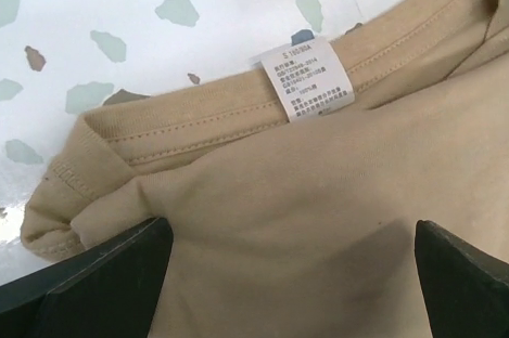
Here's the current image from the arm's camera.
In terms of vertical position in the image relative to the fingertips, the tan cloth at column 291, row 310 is further down.
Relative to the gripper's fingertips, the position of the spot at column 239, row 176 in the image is higher.
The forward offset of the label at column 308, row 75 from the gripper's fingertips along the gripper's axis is 5.5 cm.
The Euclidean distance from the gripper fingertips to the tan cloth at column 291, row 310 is 2.8 cm.
